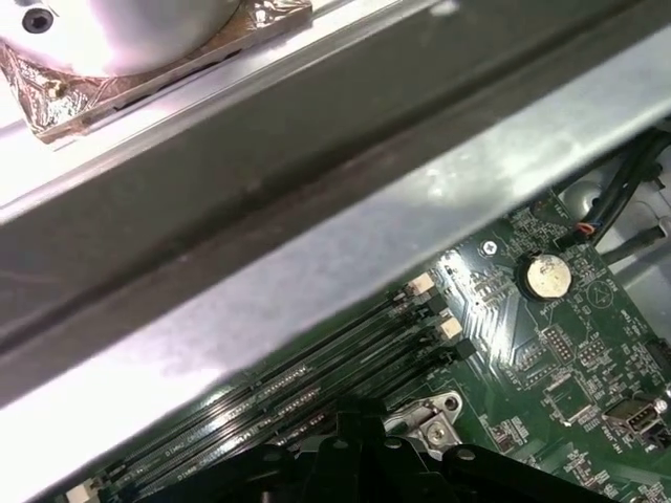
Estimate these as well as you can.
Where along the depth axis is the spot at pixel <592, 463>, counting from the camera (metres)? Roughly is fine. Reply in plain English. Measured from the camera, the spot at pixel <592, 463> is 0.17 metres away.
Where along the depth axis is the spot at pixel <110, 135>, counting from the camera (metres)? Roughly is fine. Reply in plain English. Measured from the camera, the spot at pixel <110, 135> is 0.22 metres away.
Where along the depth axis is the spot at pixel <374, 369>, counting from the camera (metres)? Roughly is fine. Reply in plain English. Measured from the camera, the spot at pixel <374, 369> is 0.18 metres away.
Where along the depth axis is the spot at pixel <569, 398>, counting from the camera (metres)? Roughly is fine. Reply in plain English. Measured from the camera, the spot at pixel <569, 398> is 0.18 metres away.
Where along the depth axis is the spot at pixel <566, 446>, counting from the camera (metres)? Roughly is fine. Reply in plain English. Measured from the camera, the spot at pixel <566, 446> is 0.18 metres away.
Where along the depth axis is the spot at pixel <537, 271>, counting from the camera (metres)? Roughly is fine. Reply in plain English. Measured from the camera, the spot at pixel <537, 271> is 0.18 metres away.
